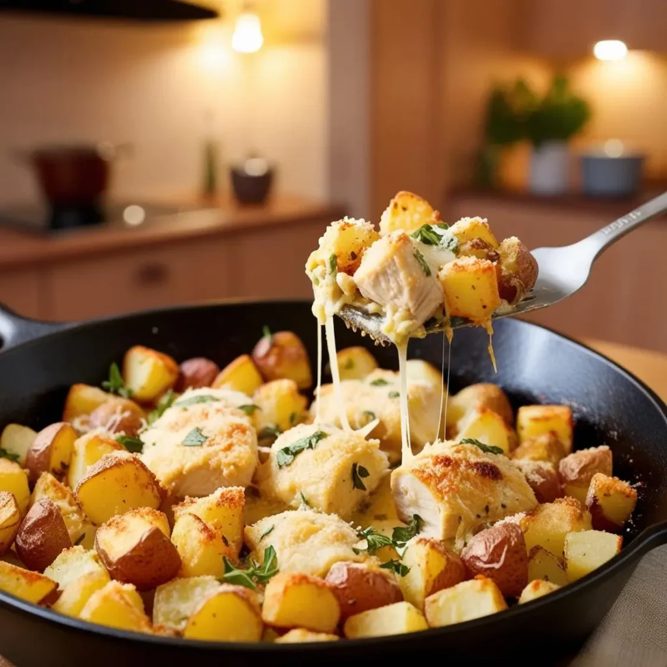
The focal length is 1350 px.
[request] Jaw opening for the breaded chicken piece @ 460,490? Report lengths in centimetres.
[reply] 4.6
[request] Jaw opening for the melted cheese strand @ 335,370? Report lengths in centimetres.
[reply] 0.3
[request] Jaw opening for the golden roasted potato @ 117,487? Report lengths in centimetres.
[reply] 2.7
